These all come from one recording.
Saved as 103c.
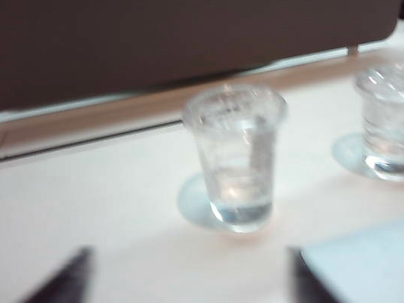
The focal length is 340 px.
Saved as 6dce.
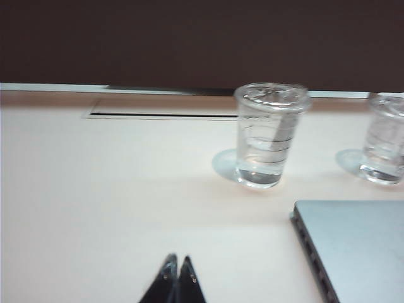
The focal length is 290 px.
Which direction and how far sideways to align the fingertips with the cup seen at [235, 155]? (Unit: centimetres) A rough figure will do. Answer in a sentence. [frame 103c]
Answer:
The TCP must translate sideways to align with the cup seen at [235, 155], by 2cm right.
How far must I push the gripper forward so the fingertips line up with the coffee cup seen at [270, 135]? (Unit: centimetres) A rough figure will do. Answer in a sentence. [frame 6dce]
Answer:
The axial distance from the jaws to the coffee cup seen at [270, 135] is 26cm.
